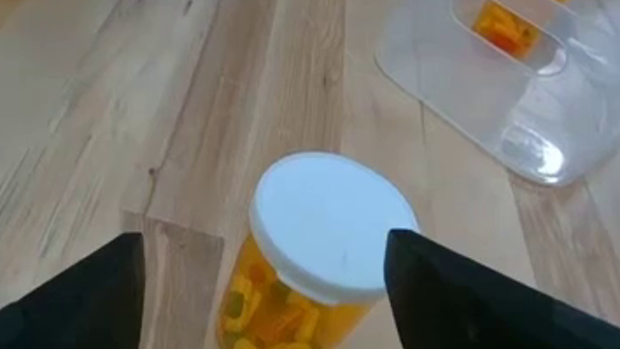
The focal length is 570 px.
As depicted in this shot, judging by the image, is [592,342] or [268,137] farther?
[268,137]

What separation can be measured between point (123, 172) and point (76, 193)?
22 mm

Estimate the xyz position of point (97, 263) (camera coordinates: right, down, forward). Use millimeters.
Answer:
(-34, 14, 87)

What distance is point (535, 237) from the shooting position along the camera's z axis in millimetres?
283

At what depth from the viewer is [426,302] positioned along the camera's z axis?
9.3 cm

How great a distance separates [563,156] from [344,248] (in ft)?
0.615

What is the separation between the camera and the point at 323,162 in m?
0.169

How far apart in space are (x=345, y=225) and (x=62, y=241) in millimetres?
109

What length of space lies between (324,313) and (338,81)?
7.45 inches

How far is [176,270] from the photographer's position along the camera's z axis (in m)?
0.207

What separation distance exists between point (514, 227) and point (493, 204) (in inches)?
0.55

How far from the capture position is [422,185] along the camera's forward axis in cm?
28.3

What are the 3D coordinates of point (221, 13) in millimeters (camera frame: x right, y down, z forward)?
(-53, -96, 330)

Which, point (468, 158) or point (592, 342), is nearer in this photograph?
point (592, 342)

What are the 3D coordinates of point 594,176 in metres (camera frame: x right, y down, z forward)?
(0.151, 0.001, 0.333)

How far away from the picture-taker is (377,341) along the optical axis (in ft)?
0.713

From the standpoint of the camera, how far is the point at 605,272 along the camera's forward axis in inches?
11.13

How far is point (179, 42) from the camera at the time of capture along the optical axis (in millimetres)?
298

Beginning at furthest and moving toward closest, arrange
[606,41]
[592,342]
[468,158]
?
[468,158], [606,41], [592,342]

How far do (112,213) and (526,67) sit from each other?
0.646 feet

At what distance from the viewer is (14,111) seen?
9.06 inches

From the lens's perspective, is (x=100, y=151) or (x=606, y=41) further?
(x=606, y=41)

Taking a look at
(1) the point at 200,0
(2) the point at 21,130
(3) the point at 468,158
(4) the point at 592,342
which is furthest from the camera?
(1) the point at 200,0
